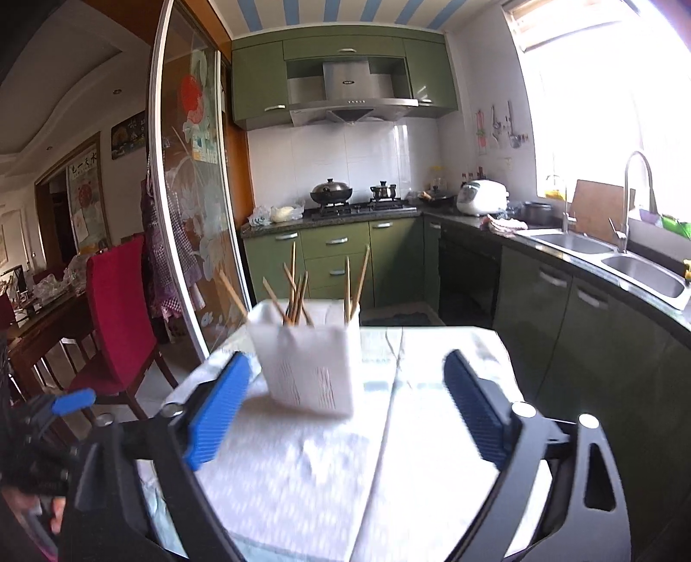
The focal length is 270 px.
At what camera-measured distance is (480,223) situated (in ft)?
3.85

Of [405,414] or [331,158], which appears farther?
[331,158]

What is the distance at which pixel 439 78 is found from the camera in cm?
153.8

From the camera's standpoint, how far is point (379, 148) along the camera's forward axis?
2.08 metres

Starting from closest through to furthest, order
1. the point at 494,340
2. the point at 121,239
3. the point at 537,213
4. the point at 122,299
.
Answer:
1. the point at 494,340
2. the point at 122,299
3. the point at 537,213
4. the point at 121,239

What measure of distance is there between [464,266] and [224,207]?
1.43m

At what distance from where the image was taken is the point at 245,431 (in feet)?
1.04

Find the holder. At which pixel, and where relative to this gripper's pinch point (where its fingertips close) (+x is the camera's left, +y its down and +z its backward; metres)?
(311, 368), offset (0.040, 0.064, -0.183)

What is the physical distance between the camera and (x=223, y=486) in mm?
228

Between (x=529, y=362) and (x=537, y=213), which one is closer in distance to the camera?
(x=529, y=362)

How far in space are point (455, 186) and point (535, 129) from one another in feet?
3.14

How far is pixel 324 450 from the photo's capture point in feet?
0.94

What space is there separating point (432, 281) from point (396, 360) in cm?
146.1

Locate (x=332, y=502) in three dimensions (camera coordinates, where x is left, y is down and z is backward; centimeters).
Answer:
(1.1, 23.1, -21.3)

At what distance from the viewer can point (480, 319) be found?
122.1 cm

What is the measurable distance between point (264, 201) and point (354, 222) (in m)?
0.90

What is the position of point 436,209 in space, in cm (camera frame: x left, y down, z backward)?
(-66.0, -54.0, -175.2)

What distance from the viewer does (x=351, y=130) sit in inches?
78.74

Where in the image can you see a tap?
(625,236)
